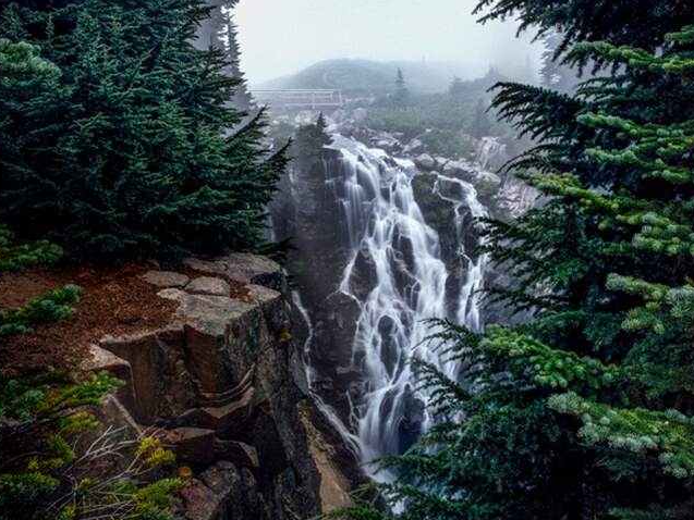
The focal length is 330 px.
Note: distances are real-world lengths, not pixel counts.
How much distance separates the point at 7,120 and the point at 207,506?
5926 millimetres

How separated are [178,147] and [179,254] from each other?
1.82 meters

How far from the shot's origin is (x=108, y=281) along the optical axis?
17.4 ft

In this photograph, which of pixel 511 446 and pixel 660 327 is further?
pixel 511 446

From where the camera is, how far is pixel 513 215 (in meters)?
20.7

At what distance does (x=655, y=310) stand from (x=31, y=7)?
1090 centimetres

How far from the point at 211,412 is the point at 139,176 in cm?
376

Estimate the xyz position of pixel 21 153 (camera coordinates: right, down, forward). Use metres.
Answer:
(-4.43, -1.46, 4.98)

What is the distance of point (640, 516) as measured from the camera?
87.3 inches

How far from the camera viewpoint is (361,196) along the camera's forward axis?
20486 mm

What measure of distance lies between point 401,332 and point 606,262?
47.1 feet

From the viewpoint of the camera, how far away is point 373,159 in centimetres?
2299

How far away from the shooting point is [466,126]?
102ft

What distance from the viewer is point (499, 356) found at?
3.10 meters

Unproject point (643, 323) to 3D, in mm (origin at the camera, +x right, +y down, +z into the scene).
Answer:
(2168, 463, 2195)

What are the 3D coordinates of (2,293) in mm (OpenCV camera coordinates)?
(-4044, 392, 4320)

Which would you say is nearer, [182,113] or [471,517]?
[471,517]

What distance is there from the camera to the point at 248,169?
710 cm

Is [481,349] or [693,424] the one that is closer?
[693,424]

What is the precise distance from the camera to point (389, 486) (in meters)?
3.31

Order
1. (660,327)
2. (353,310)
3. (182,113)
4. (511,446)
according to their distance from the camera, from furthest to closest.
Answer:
(353,310)
(182,113)
(511,446)
(660,327)

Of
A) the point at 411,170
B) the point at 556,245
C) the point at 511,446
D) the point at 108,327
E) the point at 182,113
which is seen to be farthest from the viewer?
the point at 411,170

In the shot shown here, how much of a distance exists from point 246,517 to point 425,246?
1555cm
